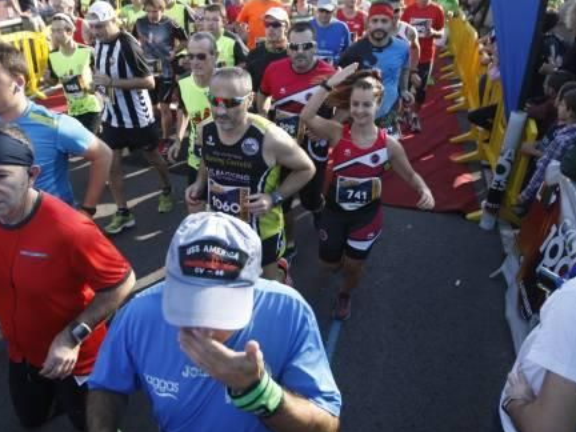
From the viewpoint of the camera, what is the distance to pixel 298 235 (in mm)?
6121

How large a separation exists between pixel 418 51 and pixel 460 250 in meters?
3.93

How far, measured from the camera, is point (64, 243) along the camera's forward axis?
2343mm

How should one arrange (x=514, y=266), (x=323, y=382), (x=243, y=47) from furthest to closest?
(x=243, y=47), (x=514, y=266), (x=323, y=382)

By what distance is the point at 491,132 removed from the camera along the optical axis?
25.4ft

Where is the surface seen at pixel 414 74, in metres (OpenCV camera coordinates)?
(1.85, -2.15, 8.13)

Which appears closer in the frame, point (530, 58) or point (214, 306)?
point (214, 306)

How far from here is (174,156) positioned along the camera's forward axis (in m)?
5.27

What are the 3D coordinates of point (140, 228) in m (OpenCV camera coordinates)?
(-1.76, 0.15, 5.94)

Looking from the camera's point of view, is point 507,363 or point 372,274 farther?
point 372,274

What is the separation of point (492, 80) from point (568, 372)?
23.7 ft

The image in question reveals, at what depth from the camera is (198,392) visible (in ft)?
5.58

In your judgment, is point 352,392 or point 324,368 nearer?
point 324,368

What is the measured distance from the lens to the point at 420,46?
9.69 m

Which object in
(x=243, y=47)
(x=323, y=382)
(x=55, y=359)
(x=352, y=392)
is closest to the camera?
(x=323, y=382)

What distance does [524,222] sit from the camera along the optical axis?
16.4 ft

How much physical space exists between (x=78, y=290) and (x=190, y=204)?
5.06 ft

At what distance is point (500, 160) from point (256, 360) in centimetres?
509

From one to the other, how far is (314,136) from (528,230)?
201 cm

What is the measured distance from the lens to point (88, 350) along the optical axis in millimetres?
2632

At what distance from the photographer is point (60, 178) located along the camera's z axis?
372 centimetres

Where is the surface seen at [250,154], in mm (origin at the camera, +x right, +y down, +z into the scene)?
(-285, -439, 3648)

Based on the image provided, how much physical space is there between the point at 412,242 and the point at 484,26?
953 cm
